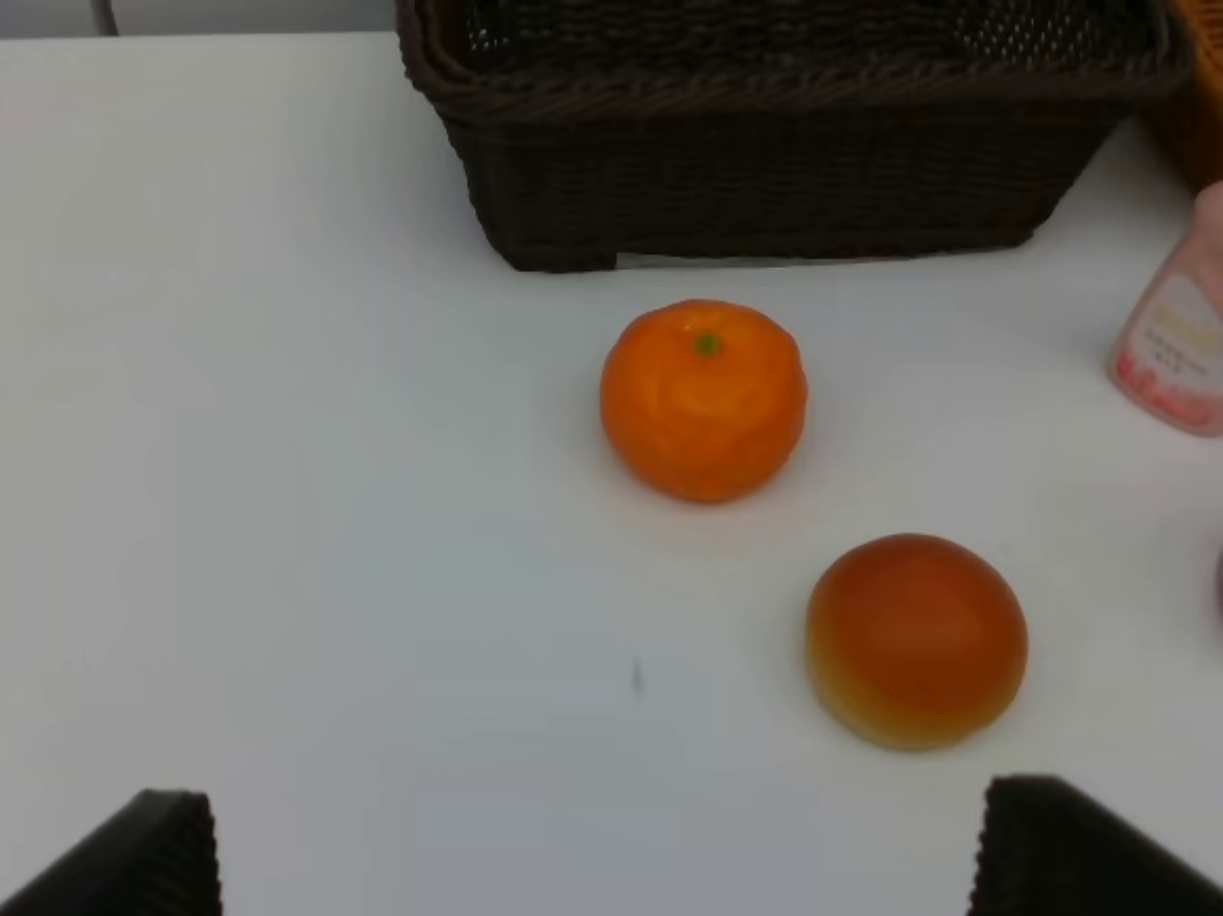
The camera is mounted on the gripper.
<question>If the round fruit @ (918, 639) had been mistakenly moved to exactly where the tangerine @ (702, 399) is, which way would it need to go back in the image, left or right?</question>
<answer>right</answer>
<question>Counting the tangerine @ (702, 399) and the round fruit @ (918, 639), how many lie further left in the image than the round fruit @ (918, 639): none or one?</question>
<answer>one</answer>
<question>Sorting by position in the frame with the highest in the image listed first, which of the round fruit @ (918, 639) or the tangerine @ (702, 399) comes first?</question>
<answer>the tangerine</answer>
